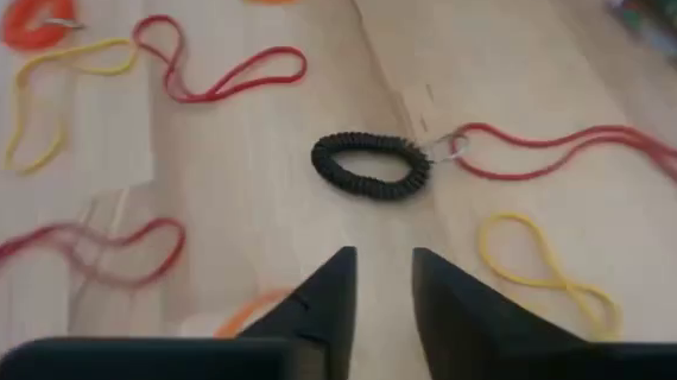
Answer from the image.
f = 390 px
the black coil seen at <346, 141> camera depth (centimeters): 20.1
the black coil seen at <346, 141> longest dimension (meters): 0.061
